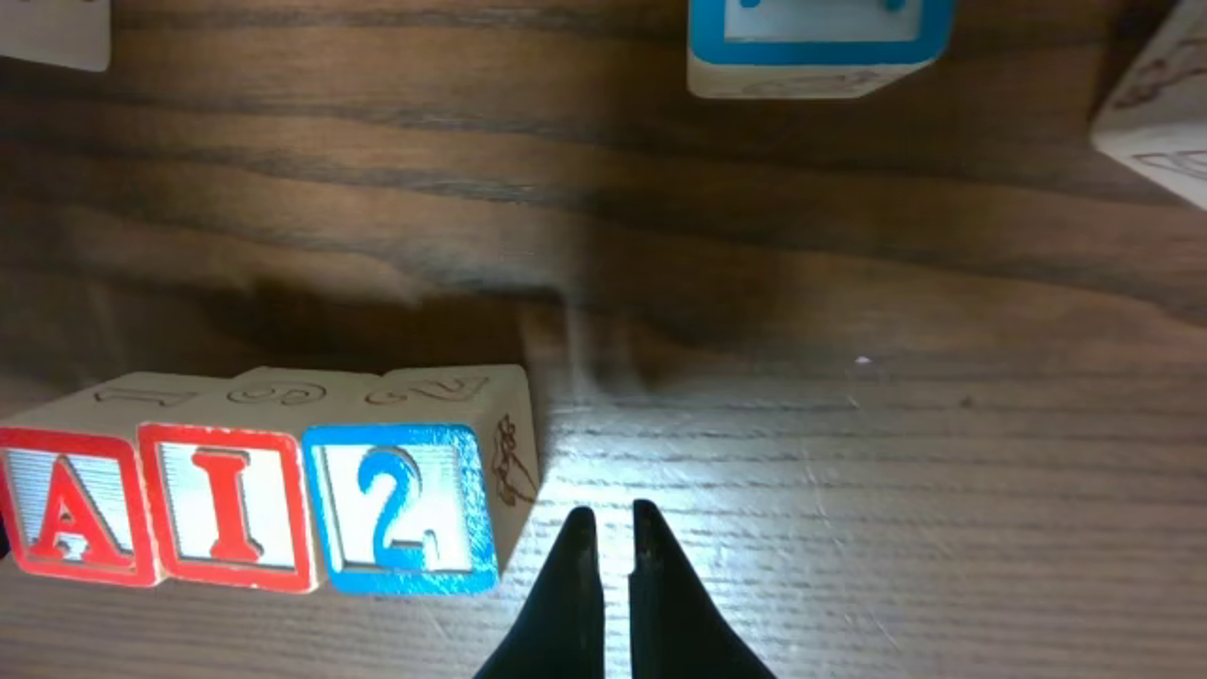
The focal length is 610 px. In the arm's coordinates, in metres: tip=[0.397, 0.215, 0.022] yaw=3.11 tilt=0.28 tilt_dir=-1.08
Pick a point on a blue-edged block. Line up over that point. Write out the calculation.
Blue-edged block: at (396, 474)
Going straight down, the gripper lands at: (617, 484)
Gap right in the picture ≈ -0.031 m
Gap up in the picture ≈ 0.013 m
Picture right, in the arm's axes = (cos(yaw), sin(yaw)) = (cos(3.11), sin(3.11)) = (-1.000, 0.032)
Picture up, in the arm's axes = (-sin(yaw), cos(yaw)) = (-0.032, -1.000)
Move = gap right · picture right + gap up · picture up = -0.031 · (-1.000, 0.032) + 0.013 · (-0.032, -1.000) = (0.031, -0.014) m
Goal = tip + move = (0.397, 0.215) + (0.031, -0.014) = (0.428, 0.201) m
Distance to move = √(0.031² + (-0.014)²) = 0.034 m
Lined up to begin with (within 0.02 m)? 0.034 ≥ 0.02, so no
